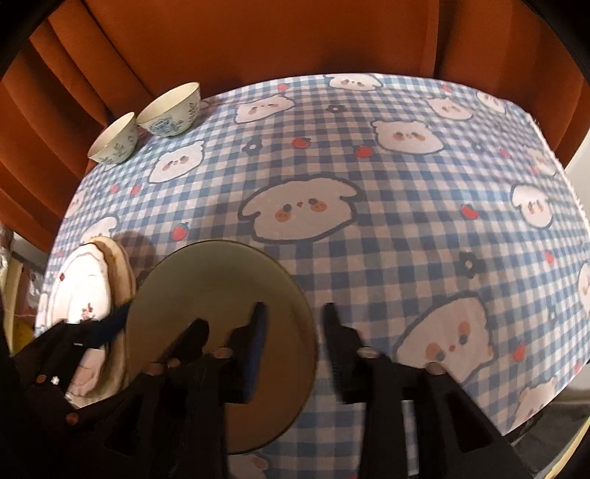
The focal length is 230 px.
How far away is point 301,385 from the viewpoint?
0.324ft

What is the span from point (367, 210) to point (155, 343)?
212 millimetres

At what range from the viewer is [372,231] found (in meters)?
0.199

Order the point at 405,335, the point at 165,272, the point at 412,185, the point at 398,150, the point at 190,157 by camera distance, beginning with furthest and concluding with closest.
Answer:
the point at 190,157 → the point at 398,150 → the point at 412,185 → the point at 405,335 → the point at 165,272

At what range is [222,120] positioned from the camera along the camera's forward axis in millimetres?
324

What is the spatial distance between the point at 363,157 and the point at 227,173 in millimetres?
165

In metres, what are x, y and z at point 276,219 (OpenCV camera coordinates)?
(-0.016, -0.032, 0.220)

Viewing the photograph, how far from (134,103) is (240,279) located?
0.520 meters

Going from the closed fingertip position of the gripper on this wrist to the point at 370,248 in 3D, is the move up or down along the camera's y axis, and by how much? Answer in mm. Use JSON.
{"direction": "up", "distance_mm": 41}

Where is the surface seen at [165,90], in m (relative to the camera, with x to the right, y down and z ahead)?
(-0.276, -0.351, 0.337)

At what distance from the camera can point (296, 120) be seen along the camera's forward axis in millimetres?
289

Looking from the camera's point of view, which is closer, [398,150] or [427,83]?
[398,150]

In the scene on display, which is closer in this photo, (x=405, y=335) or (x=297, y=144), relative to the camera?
(x=405, y=335)

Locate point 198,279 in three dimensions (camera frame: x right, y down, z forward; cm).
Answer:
(-6.0, 1.7, 13.7)

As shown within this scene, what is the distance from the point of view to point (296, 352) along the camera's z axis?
10.7 centimetres

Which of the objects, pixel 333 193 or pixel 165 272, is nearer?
pixel 165 272

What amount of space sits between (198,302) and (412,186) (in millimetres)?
232

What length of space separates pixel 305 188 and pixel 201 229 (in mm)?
119

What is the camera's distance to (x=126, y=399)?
4.7cm

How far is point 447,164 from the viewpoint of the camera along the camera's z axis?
0.727 ft

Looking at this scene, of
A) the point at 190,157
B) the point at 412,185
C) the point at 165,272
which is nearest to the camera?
the point at 165,272

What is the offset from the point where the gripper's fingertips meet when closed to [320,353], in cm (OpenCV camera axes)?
(2.0, 4.2, 3.4)

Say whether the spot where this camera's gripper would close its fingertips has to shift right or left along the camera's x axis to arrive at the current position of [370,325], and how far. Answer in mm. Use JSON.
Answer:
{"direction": "right", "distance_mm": 60}

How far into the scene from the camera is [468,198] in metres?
0.198

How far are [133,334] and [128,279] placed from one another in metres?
0.075

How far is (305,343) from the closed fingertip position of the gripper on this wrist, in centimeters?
2.7

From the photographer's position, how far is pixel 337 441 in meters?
0.130
